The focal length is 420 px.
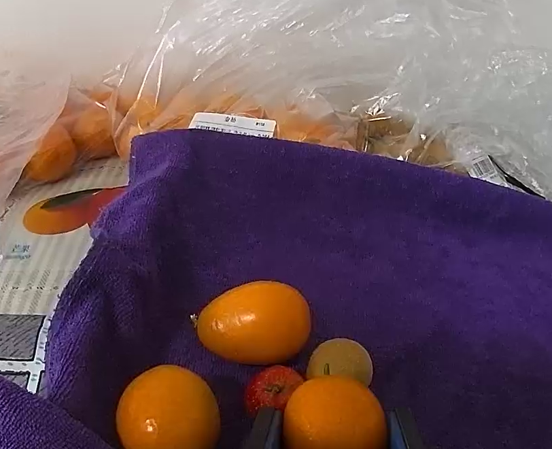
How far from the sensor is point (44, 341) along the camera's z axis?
0.15m

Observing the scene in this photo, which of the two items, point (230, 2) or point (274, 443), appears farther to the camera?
point (230, 2)

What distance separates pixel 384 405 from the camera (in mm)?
142

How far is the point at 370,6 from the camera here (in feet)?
0.91

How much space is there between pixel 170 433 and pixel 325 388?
0.153 feet

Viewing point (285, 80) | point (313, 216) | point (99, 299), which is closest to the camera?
point (99, 299)

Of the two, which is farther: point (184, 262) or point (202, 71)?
point (202, 71)

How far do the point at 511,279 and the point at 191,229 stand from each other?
17.9 centimetres

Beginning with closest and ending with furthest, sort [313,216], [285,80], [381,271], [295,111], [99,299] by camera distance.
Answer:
[99,299] → [381,271] → [313,216] → [295,111] → [285,80]

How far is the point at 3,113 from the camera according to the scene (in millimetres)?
216

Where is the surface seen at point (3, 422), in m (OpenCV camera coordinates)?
(-0.075, 0.047, 0.086)

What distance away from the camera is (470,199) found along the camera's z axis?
0.772ft

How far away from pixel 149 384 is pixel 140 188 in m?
0.10

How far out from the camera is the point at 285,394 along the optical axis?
0.13m

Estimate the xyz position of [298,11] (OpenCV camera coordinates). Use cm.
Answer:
(1.0, -15.5, 27.5)

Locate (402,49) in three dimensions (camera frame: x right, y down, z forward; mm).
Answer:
(92, -140, 296)

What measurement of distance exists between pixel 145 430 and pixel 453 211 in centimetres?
20.7

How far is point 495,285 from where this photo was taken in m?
0.21

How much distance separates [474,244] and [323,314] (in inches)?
4.66

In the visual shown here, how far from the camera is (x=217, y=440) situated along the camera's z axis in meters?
0.12

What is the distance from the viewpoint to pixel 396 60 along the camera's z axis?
29.8cm

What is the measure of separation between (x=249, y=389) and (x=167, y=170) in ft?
0.38
